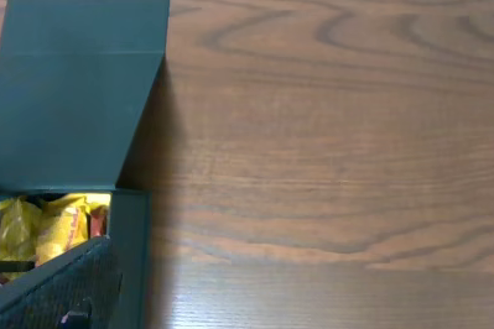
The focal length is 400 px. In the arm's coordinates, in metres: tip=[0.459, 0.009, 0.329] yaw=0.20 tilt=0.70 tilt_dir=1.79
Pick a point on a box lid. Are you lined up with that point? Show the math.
Box lid: pixel (36, 131)
Going straight down, the gripper lands at: (313, 240)
Gap right in the image ≈ -0.271 m
Gap up in the image ≈ 0.100 m
Image right, in the arm's axes = (cos(yaw), sin(yaw)) = (cos(0.20), sin(0.20)) = (0.980, 0.199)
Image up, in the arm's axes = (-sin(yaw), cos(yaw)) = (-0.199, 0.980)
Move = gap right × image right + gap up × image up = -0.271 × (0.980, 0.199) + 0.100 × (-0.199, 0.980) = (-0.285, 0.044) m
New position = tip + move = (0.459, 0.009) + (-0.285, 0.044) = (0.174, 0.053) m
Distance to move = √((-0.285)² + 0.044²) = 0.288 m
Lined up (within 0.02 m)? 0.288 ≥ 0.02, so no
